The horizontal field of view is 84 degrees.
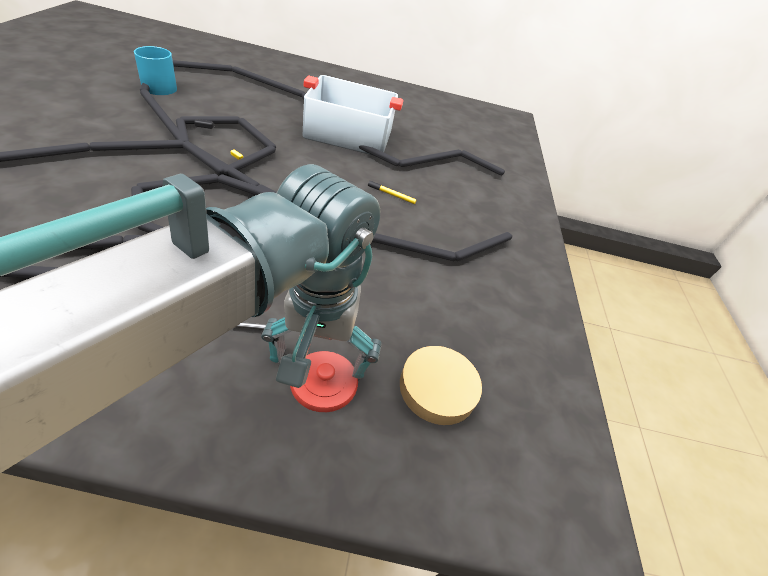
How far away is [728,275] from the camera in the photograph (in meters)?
2.05

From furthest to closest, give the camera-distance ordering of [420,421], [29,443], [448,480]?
[420,421], [448,480], [29,443]

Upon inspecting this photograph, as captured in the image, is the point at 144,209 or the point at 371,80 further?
the point at 371,80

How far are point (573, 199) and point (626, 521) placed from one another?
190.0 cm

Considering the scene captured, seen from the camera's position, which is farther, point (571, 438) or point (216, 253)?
point (571, 438)

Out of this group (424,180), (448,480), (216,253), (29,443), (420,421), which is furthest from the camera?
(424,180)

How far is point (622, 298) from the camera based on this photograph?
1.93 meters

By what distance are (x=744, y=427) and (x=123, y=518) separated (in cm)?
199.2

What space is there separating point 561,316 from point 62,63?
1188 millimetres

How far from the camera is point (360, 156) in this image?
912 mm

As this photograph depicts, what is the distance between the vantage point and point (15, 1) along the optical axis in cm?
186.1

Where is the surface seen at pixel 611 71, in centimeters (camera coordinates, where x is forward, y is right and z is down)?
(169.6, 90.8, -86.4)

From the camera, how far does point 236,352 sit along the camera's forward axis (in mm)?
525

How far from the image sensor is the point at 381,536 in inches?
16.22

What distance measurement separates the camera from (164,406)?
46.2 centimetres

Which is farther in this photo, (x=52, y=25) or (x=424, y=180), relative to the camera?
(x=52, y=25)

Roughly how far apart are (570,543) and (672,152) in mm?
1993

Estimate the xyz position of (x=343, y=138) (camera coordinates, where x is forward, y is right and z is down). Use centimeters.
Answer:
(90.4, -8.6, -31.8)

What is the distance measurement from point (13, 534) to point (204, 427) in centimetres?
90.4

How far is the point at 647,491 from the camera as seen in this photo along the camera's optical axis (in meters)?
1.29

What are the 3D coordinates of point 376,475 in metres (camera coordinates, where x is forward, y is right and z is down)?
(0.451, -0.008, 0.199)

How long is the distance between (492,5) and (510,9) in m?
0.07

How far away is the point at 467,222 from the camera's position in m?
0.81
